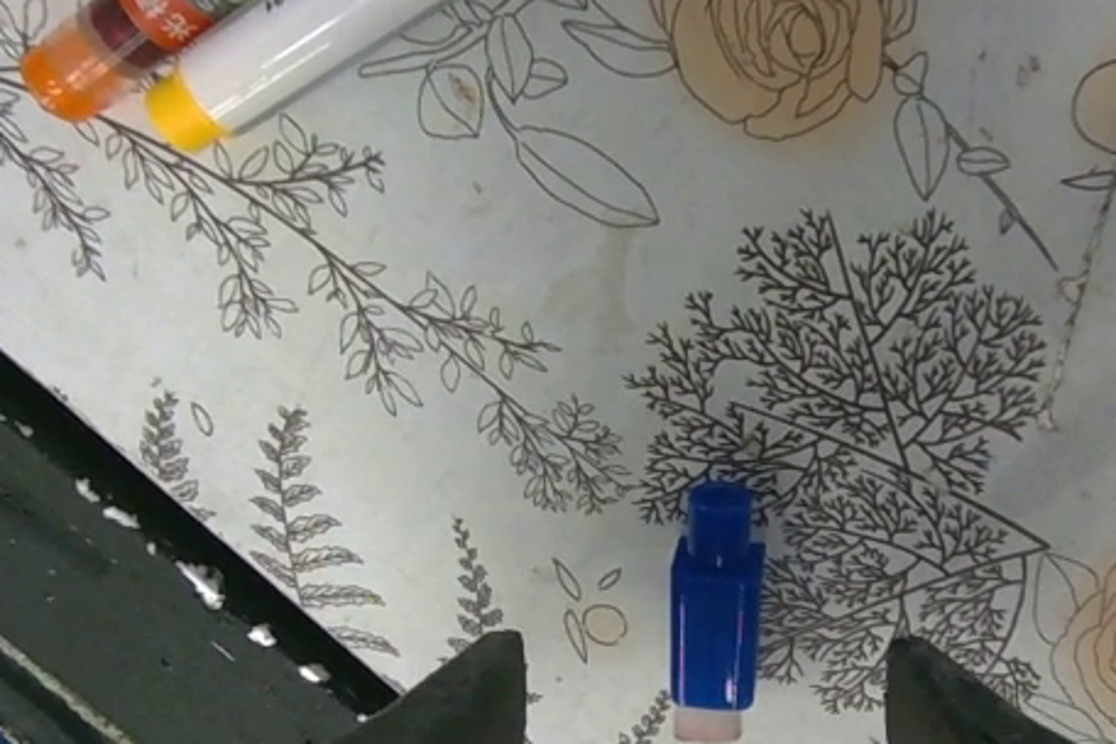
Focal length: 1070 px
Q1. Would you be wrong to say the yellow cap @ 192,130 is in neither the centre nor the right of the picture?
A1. no

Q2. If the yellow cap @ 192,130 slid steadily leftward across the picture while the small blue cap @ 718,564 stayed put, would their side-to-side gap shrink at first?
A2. no

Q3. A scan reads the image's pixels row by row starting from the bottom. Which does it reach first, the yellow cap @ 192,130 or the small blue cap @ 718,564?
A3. the small blue cap

